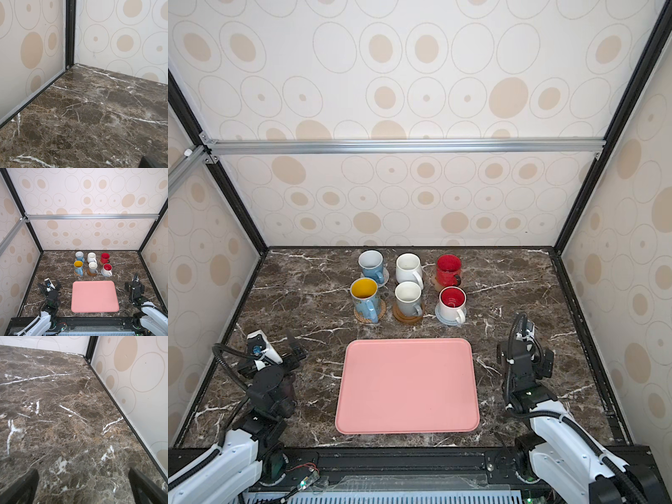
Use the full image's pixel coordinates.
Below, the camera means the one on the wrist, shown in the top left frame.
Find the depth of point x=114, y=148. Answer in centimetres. 30.0 cm
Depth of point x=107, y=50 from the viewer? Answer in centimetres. 59.9 cm
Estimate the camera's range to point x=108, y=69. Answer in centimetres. 63.2 cm
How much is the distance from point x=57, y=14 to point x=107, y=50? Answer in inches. 9.1 in
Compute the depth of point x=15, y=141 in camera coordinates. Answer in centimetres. 28.6 cm
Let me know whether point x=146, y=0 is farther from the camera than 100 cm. no
